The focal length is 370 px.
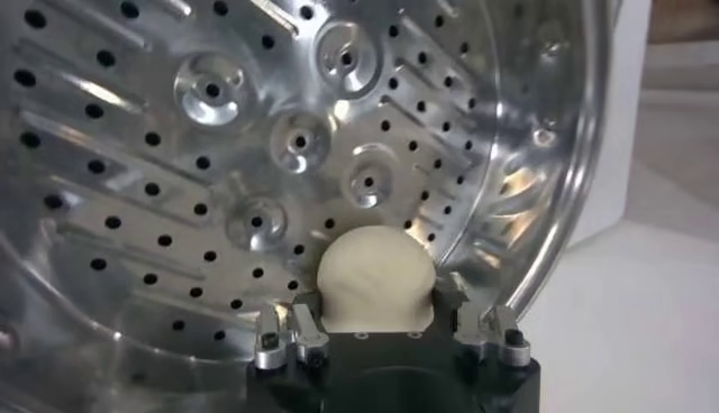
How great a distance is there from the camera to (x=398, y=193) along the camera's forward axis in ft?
0.794

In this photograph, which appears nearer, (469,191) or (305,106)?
(305,106)

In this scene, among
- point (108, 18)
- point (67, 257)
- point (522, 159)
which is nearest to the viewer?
point (108, 18)

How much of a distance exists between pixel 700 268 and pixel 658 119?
0.673 meters

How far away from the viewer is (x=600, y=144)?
0.206 metres

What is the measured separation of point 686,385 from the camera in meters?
0.374

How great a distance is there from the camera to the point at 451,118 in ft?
0.798

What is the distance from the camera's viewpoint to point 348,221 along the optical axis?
232 mm

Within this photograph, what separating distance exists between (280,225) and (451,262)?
0.406ft

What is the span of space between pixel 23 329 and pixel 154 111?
11.4 cm

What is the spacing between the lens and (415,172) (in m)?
0.243

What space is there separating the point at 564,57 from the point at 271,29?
0.157 metres

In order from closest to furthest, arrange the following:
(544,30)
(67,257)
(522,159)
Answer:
(67,257) → (544,30) → (522,159)

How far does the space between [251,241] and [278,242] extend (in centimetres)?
1.6

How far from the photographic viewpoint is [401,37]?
211 millimetres

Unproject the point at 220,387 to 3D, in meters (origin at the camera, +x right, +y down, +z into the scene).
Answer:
(-0.080, 0.099, 0.208)

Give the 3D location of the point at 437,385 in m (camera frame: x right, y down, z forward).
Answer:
(0.027, 0.061, 0.131)

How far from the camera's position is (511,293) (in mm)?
227

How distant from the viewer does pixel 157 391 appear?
0.636ft

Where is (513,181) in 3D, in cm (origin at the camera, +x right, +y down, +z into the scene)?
(10.1, -2.1, 24.7)

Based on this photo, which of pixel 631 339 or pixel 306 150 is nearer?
pixel 306 150

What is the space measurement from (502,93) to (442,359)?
0.599 feet

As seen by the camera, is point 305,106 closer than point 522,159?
Yes
